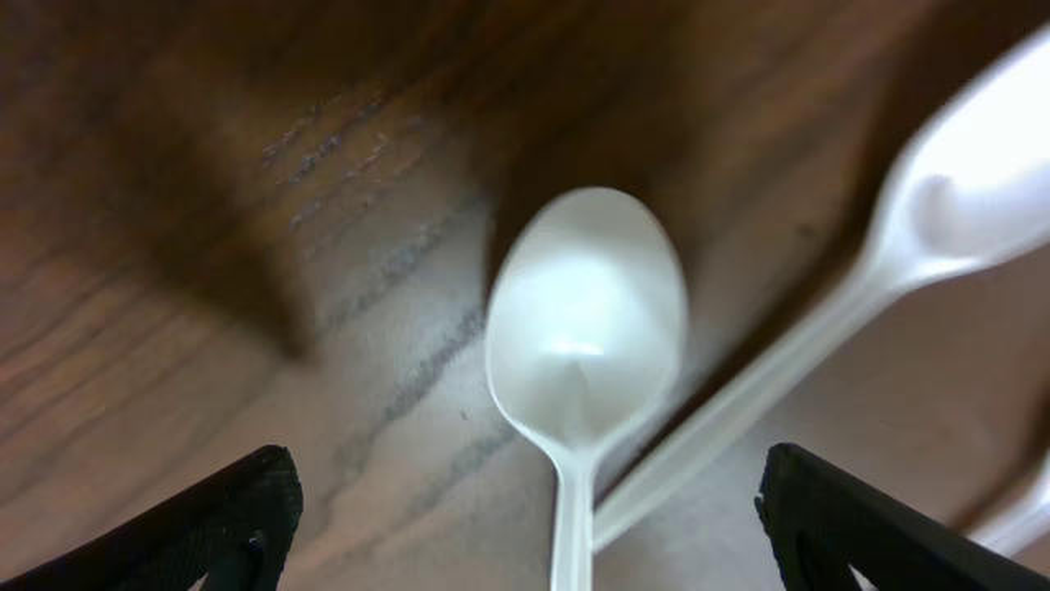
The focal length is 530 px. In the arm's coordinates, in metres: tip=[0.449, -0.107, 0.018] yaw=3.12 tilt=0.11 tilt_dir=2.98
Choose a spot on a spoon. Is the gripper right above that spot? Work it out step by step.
Spoon: at (584, 334)
Spot straight below the gripper: (509, 413)
Offset right in the image: about 0.017 m
Offset up in the image: about 0.016 m
Image right, in the arm's axes = (cos(yaw), sin(yaw)) = (cos(3.12), sin(3.12)) = (-1.000, 0.022)
Image up, in the arm's axes = (-sin(yaw), cos(yaw)) = (-0.022, -1.000)
Move = offset right * image right + offset up * image up = 0.017 * (-1.000, 0.022) + 0.016 * (-0.022, -1.000) = (-0.017, -0.016) m
New position = tip + move = (0.449, -0.107) + (-0.017, -0.016) = (0.432, -0.123) m
Distance to move = sqrt((-0.017)^2 + (-0.016)^2) = 0.023 m
Lined up (within 0.02 m)? 0.023 >= 0.02, so no
